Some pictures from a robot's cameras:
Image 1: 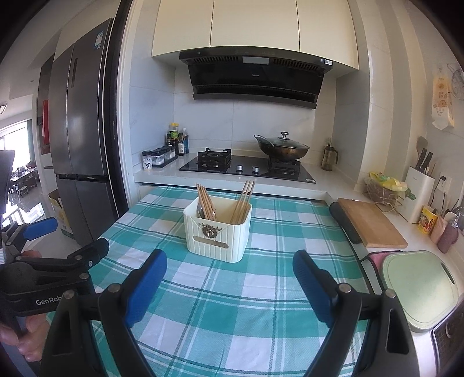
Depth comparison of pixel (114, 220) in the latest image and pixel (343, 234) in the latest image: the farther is pixel (114, 220) in the latest image.
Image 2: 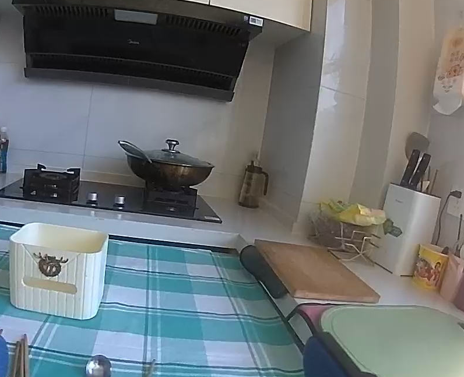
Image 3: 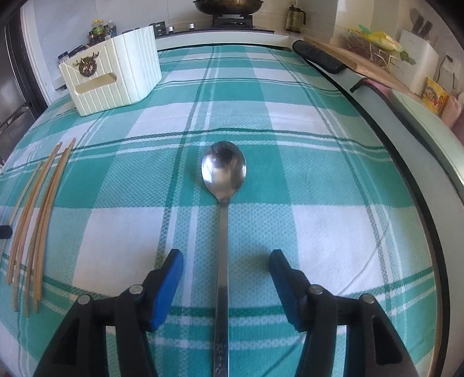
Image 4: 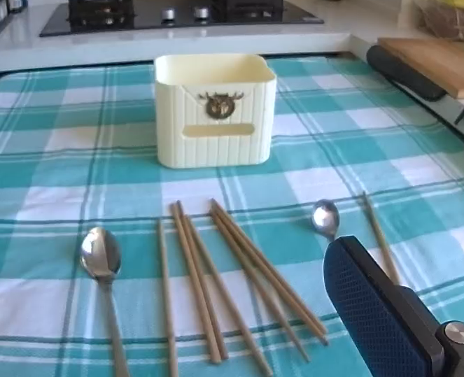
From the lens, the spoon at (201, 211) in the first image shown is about 0.52 m away.
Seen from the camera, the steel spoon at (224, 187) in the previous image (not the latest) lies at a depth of 0.14 m.
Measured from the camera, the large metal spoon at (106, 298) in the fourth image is 0.40 m away.
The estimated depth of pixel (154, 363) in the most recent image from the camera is 0.35 m.
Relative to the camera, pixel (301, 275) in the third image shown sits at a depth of 0.08 m.
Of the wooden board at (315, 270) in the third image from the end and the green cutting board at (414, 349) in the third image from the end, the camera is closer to the green cutting board.
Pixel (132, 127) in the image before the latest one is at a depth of 0.21 m.
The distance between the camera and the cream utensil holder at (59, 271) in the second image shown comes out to 0.52 m.
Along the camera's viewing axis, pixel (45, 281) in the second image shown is 0.52 m out.
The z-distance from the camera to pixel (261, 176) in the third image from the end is 1.50 m.
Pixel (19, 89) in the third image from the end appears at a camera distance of 1.33 m.
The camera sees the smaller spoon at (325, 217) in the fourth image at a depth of 0.50 m.
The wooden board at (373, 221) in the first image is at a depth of 0.49 m.
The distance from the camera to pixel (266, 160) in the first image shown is 1.21 m.
